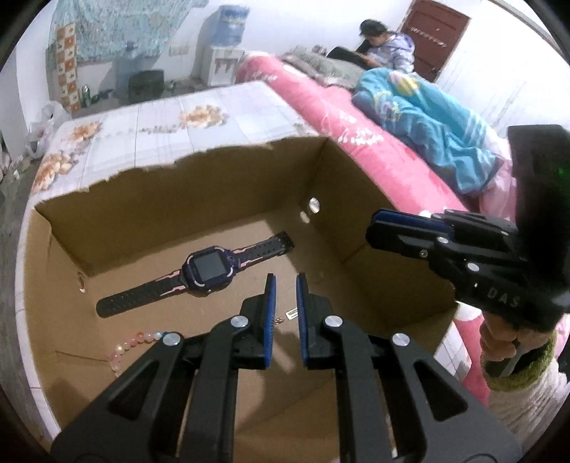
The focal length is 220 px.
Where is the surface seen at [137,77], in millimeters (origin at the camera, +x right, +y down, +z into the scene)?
(-1045, -1045, 986)

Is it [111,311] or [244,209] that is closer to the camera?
[111,311]

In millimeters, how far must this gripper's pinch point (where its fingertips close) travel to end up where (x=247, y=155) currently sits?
116

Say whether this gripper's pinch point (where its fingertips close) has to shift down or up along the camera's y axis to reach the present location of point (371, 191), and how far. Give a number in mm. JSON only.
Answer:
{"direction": "up", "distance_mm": 69}

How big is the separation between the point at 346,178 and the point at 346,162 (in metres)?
0.02

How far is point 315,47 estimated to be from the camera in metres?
0.83

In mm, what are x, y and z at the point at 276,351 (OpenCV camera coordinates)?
(-10, 120, 186)

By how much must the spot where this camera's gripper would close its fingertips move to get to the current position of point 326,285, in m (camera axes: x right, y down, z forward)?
(0.045, 0.032, 0.113)

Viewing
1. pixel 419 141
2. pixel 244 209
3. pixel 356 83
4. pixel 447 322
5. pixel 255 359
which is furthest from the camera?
pixel 356 83

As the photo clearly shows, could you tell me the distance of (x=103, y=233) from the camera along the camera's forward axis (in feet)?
0.47

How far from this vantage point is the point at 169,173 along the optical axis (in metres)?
0.15

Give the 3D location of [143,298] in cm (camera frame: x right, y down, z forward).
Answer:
(-14.0, 7.0, 17.2)

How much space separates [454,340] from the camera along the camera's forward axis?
0.23 metres

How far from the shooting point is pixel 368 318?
232mm

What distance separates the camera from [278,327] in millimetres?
201

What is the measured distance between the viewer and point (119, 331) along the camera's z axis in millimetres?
145

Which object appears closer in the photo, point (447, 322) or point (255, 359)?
point (255, 359)

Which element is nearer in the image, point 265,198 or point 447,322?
point 447,322

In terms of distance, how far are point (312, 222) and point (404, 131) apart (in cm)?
45.9

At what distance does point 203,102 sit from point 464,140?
755 mm

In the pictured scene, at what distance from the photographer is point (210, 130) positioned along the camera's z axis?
1.168 ft

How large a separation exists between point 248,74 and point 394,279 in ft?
2.36

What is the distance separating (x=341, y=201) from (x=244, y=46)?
6.259 feet

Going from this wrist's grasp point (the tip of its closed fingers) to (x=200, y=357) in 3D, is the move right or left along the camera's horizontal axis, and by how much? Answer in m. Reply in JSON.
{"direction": "left", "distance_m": 0.030}

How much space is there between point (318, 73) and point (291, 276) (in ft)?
2.15

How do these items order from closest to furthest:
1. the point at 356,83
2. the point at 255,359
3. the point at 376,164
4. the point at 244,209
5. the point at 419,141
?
1. the point at 255,359
2. the point at 244,209
3. the point at 376,164
4. the point at 419,141
5. the point at 356,83

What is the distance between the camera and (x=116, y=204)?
0.14 m
